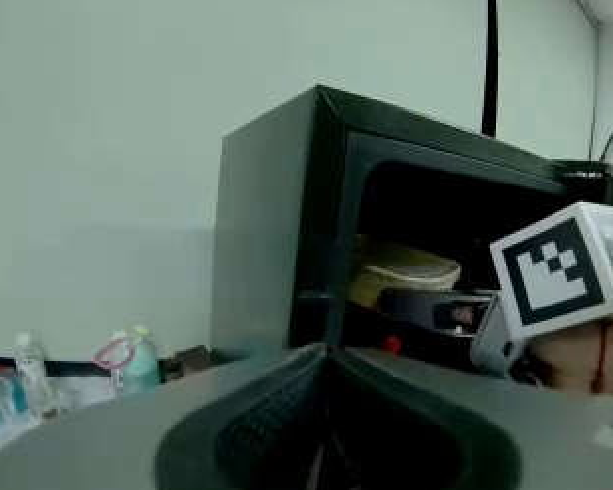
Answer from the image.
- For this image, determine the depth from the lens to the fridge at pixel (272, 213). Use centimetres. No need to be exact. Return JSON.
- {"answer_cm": 19}
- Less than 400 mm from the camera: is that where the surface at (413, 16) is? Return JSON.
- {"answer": false}
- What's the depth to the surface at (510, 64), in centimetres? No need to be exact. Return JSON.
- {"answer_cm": 102}
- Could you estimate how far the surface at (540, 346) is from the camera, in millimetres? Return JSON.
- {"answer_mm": 158}
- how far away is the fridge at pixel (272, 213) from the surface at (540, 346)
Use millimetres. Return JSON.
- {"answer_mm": 192}
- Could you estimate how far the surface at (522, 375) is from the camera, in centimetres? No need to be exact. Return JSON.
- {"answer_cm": 17}
